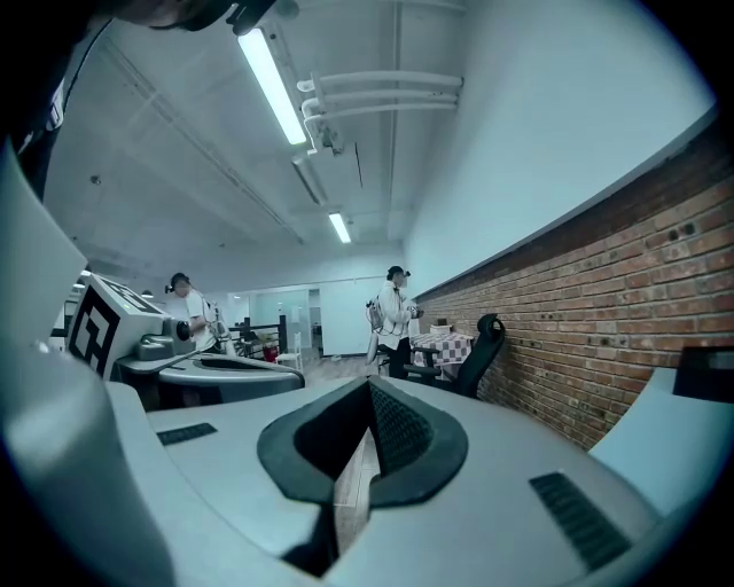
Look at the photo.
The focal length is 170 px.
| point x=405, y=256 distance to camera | 4.51 m |
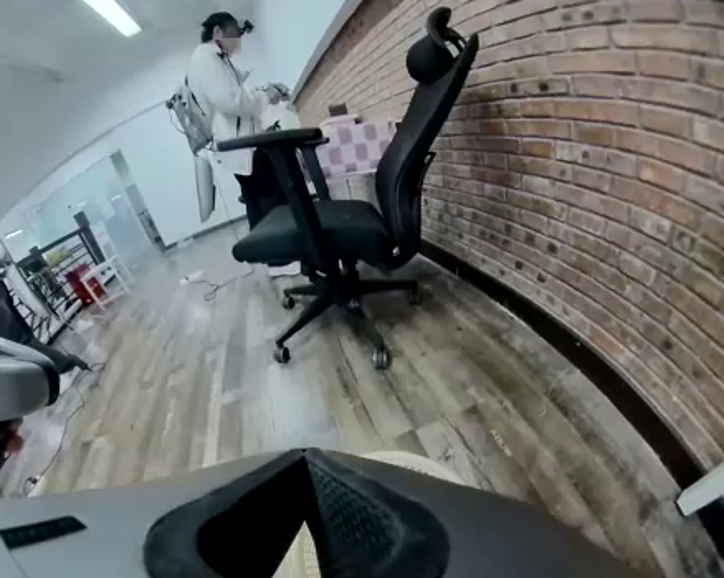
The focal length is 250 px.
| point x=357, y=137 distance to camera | 1.20 m |
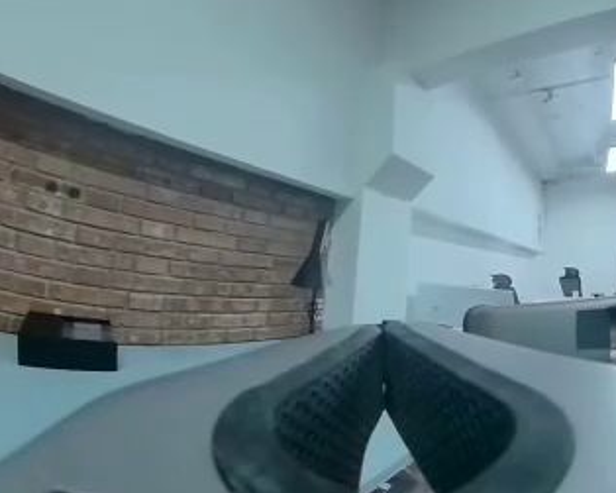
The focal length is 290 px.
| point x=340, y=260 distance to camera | 1.42 m |
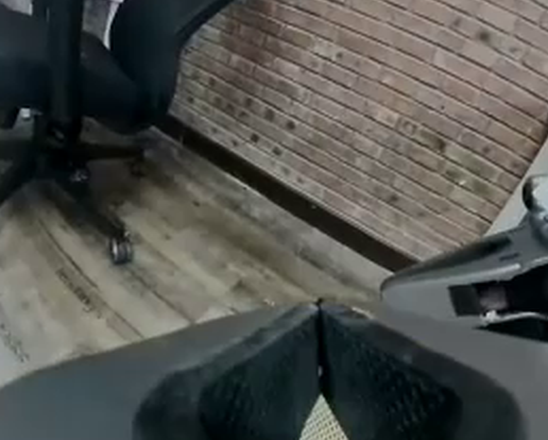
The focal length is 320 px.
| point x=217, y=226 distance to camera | 1.06 m |
